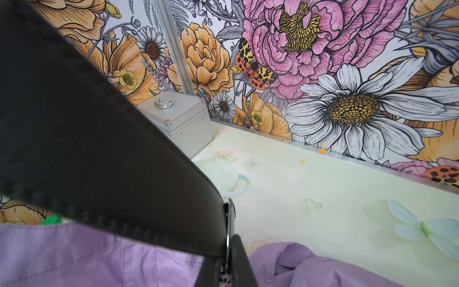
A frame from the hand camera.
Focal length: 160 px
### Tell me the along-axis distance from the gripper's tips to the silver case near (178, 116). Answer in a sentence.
Only counting the approach direction, the silver case near (178, 116) is forward of the fingertip plane by 417 millimeters.

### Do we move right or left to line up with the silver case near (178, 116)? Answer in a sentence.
To grasp the silver case near (178, 116), the jaws have to slide left.

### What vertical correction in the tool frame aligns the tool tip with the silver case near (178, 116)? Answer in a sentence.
The up/down offset of the silver case near (178, 116) from the tool axis, in the gripper's frame, is 47 millimeters down.

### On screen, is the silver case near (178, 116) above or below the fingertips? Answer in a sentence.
The silver case near (178, 116) appears above the fingertips in the image.

